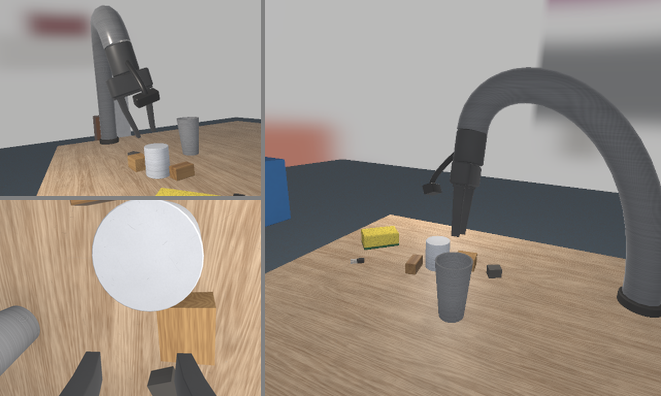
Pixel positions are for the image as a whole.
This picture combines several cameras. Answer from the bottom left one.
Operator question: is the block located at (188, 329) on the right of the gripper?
Yes

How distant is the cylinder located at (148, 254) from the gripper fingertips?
Roughly 59 mm

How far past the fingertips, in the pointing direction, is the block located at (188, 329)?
Roughly 52 mm

